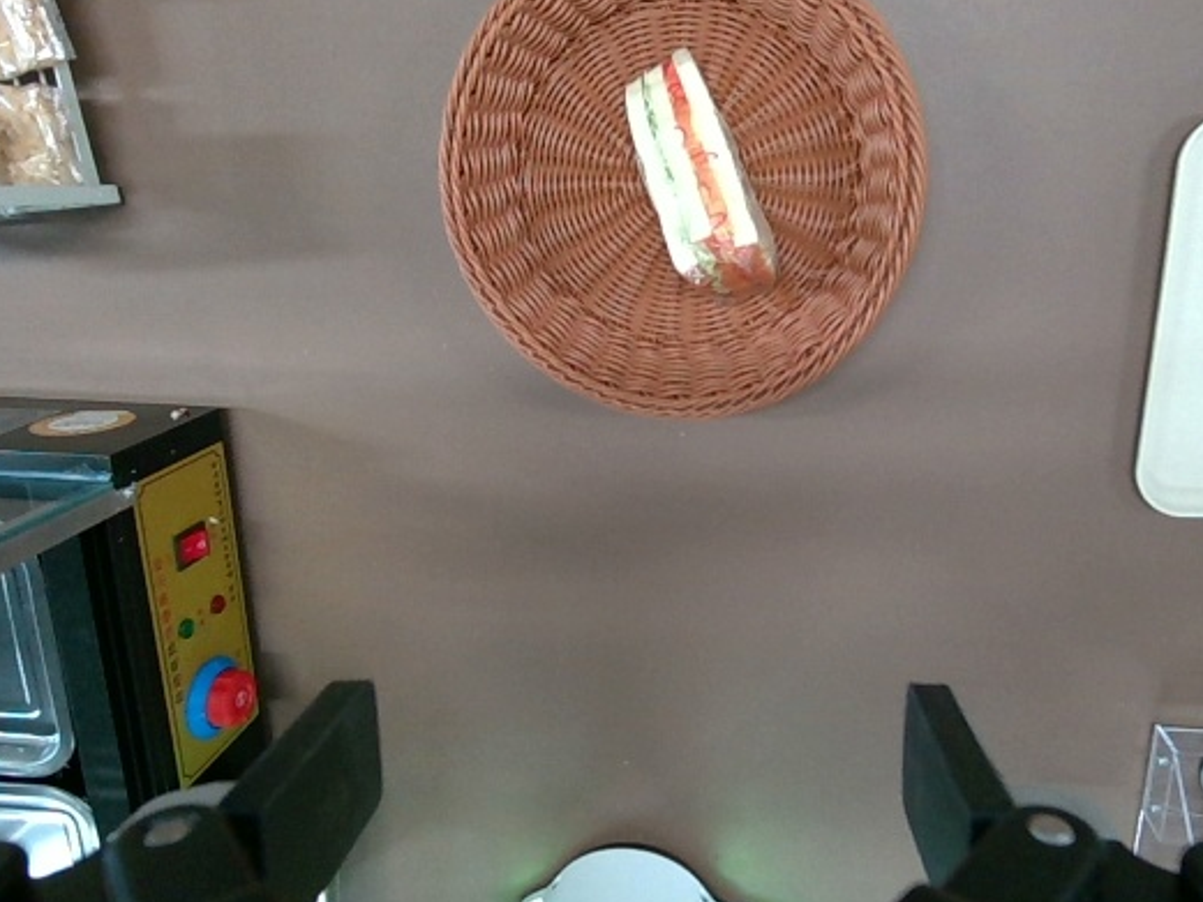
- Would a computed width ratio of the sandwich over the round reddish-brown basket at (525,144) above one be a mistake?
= yes
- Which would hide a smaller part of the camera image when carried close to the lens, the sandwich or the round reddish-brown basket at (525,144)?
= the sandwich
